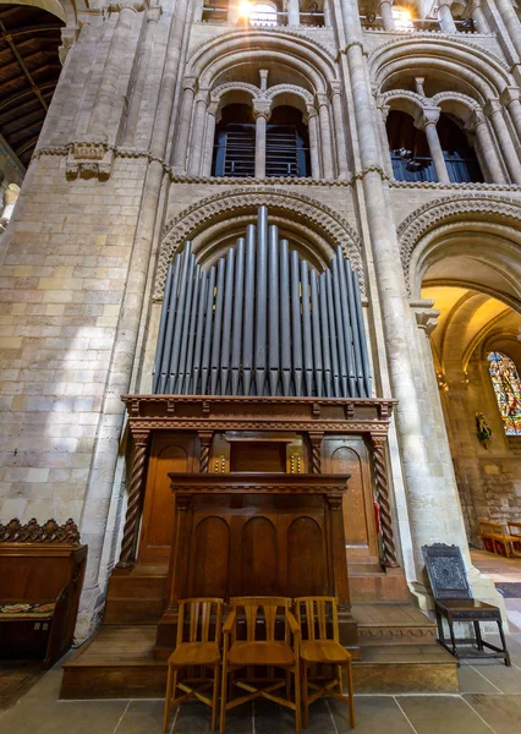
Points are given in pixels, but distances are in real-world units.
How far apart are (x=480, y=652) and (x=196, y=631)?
298 cm

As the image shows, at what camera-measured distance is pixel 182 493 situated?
3516 millimetres

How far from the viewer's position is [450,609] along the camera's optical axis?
12.4 feet

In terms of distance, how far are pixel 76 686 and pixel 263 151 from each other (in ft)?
31.3

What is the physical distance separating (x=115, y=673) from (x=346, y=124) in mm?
10152

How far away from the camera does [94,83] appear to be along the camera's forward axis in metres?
7.68

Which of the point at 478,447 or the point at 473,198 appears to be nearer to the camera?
the point at 473,198

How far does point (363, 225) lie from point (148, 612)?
6.92 meters

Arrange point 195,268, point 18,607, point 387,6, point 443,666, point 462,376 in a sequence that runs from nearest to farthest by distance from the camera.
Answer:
point 443,666, point 18,607, point 195,268, point 387,6, point 462,376

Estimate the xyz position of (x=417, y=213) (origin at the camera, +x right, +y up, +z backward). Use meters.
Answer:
(3.11, 3.03, -7.23)

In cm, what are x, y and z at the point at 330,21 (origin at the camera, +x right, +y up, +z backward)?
(194, 954, -1010)

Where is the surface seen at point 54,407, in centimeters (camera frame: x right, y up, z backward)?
(-285, -57, -506)

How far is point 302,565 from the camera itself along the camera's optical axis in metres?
3.47

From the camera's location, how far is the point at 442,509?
5.05 meters

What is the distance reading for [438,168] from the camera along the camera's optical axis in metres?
8.48

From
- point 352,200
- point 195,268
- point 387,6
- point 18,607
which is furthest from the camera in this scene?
point 387,6

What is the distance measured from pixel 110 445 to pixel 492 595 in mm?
5289

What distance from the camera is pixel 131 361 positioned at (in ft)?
18.2

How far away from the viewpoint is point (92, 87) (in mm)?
7621

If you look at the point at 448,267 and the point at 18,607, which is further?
the point at 448,267

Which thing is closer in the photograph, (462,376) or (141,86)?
(141,86)

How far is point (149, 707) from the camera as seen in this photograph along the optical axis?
2.88 meters

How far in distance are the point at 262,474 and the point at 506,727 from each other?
2548mm
